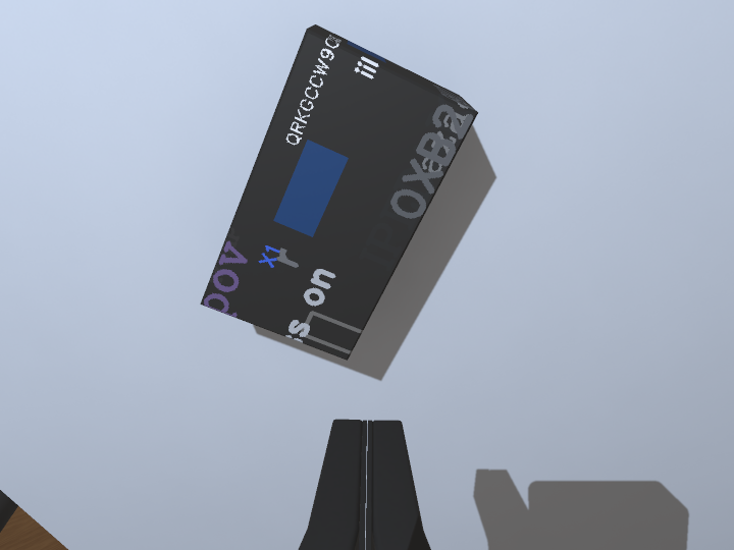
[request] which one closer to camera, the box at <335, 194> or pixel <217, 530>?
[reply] the box at <335, 194>
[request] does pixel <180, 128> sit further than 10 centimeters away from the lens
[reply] yes
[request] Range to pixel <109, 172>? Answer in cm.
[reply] about 22.0 centimeters
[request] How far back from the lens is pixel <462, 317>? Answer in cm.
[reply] about 24.8 centimeters
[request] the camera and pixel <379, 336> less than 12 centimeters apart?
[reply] no
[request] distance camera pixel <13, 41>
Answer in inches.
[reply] about 7.9 inches
